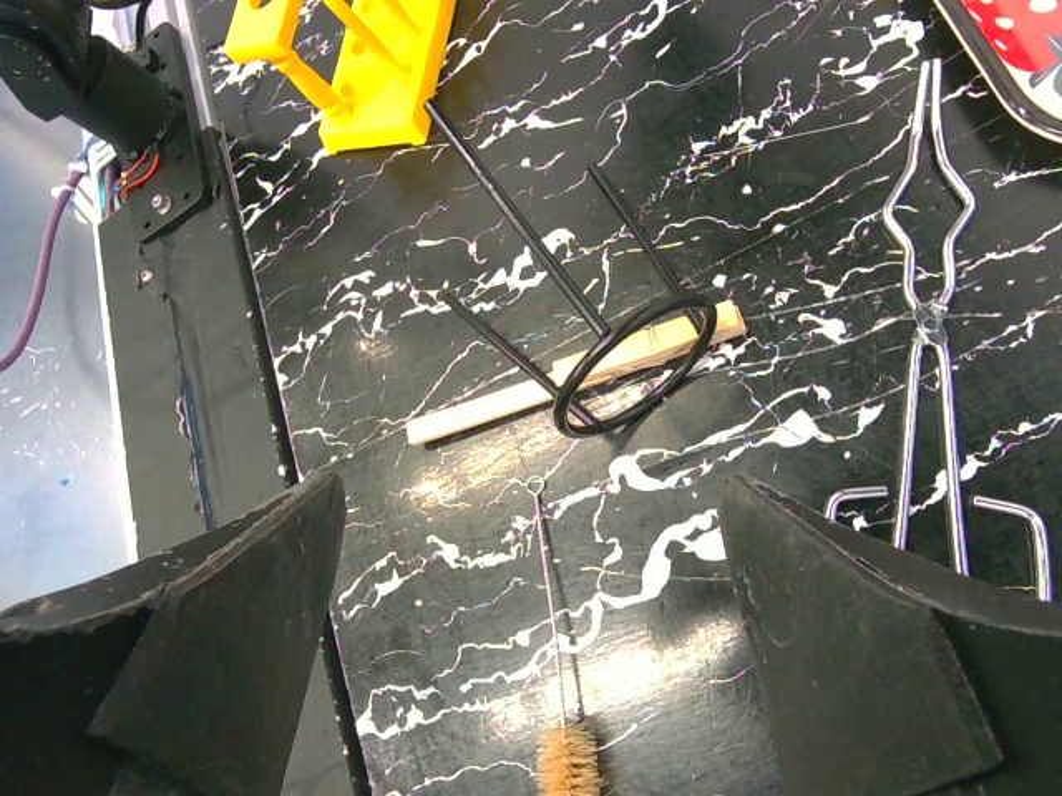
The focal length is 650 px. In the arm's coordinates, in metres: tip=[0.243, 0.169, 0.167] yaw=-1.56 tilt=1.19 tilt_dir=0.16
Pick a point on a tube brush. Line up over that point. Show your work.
Tube brush: at (566, 753)
Spot straight below the gripper: (658, 542)
Offset right in the picture ≈ -0.040 m
Offset up in the picture ≈ -0.087 m
Picture right, in the arm's axes = (cos(yaw), sin(yaw)) = (cos(-1.56), sin(-1.56)) = (0.011, -1.000)
Picture up, in the arm's axes = (-sin(yaw), cos(yaw)) = (1.000, 0.011)
Move = offset right * picture right + offset up * picture up = -0.040 * (0.011, -1.000) + (-0.087) * (1.000, 0.011) = (-0.087, 0.039) m
Target = tip + move = (0.243, 0.169) + (-0.087, 0.039) = (0.156, 0.208) m
Distance to move = sqrt((-0.087)^2 + 0.039^2) = 0.095 m
Lined up before the move (within 0.02 m)? 0.095 >= 0.02, so no
